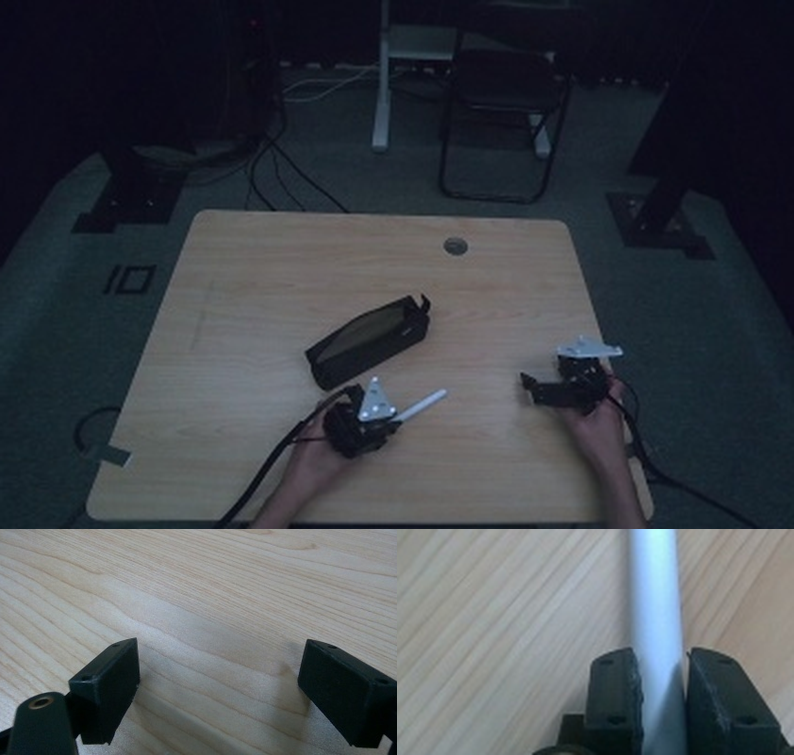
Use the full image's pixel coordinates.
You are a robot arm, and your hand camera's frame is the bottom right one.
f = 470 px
<question>I'd like to know how much farther point (x=479, y=663) is than point (x=659, y=704) from where the camera is.</question>
<answer>2.8 centimetres, approximately.</answer>
<question>Please report the distance between the lens and point (x=565, y=532).</question>
<answer>That's 14.2 centimetres.</answer>
<question>From this vantage point, how far off is point (x=621, y=710)?</question>
<answer>Roughly 7.9 centimetres.</answer>
<question>How far is it from point (x=621, y=710) over to point (x=565, y=532)?</question>
<answer>roughly 7.8 centimetres</answer>
